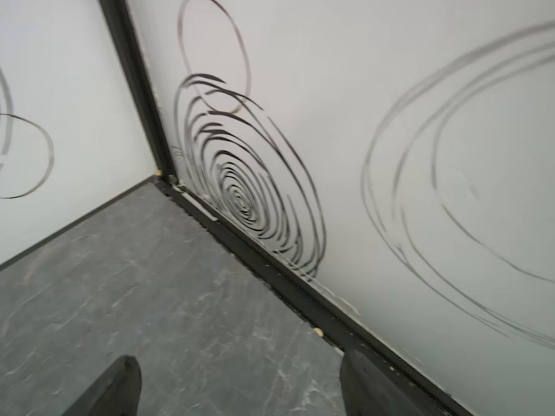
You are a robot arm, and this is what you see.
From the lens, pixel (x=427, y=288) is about 25.4 centimeters away.
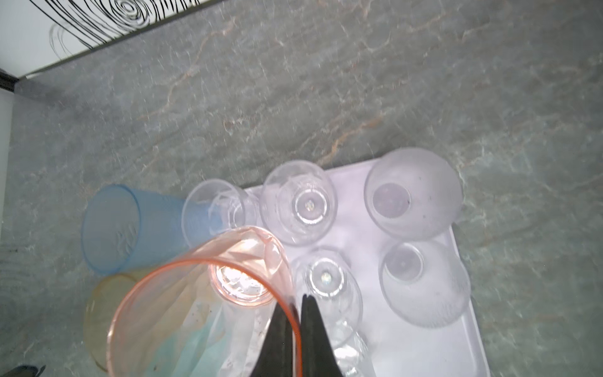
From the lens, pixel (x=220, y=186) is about 25.0 centimeters away.
